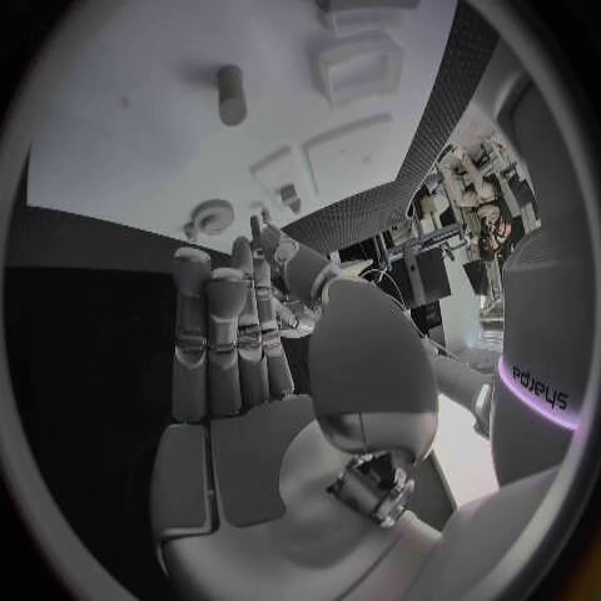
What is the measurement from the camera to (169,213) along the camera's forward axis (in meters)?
0.166

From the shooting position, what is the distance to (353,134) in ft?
0.489

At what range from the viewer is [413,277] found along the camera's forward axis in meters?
1.028

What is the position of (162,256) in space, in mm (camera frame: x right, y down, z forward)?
(-239, -62, 237)

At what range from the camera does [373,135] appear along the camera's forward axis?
155 mm

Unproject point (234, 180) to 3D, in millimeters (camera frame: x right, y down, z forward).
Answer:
(-74, -114, 175)

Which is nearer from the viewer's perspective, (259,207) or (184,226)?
(184,226)

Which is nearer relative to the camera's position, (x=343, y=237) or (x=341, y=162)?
(x=341, y=162)

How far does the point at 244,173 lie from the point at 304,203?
134 millimetres

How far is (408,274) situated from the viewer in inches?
41.82

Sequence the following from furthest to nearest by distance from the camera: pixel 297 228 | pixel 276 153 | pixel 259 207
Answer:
pixel 297 228, pixel 259 207, pixel 276 153

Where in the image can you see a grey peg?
(231, 94)

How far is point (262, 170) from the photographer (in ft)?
0.576

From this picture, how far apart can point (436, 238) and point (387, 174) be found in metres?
1.092

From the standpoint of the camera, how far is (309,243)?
490mm

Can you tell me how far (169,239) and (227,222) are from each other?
100 millimetres

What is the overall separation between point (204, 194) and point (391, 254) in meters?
1.211

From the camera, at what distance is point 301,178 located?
8.28 inches
